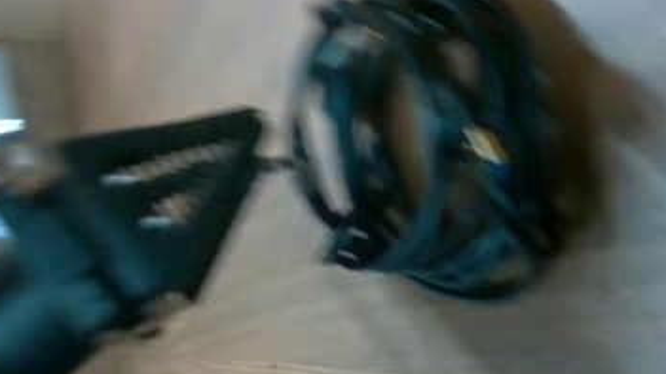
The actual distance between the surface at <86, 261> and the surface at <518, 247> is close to 15 cm.
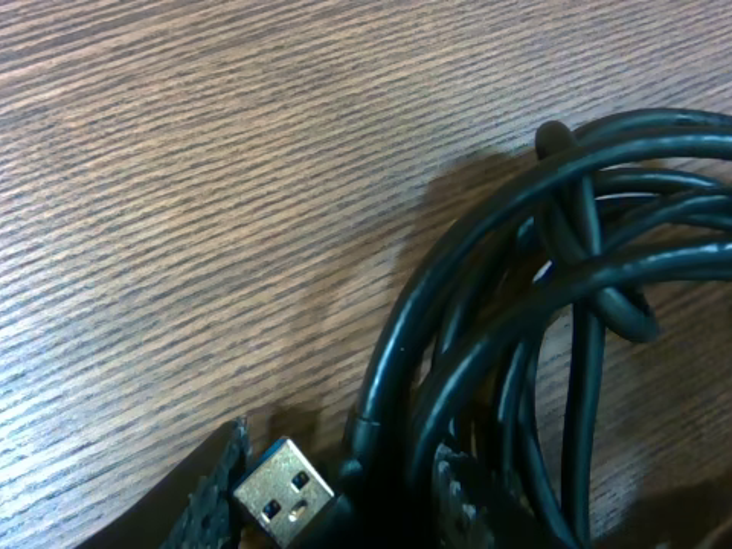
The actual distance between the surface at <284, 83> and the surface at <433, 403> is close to 7 cm.
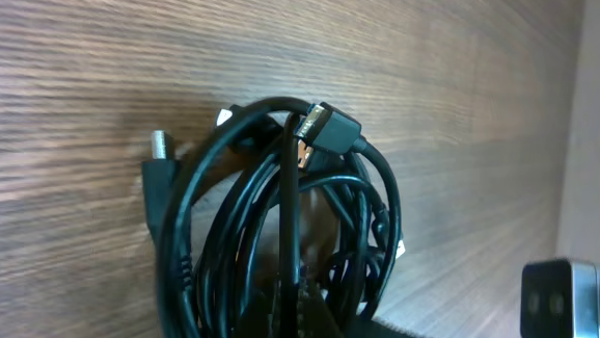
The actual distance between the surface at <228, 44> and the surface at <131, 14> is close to 4 cm.
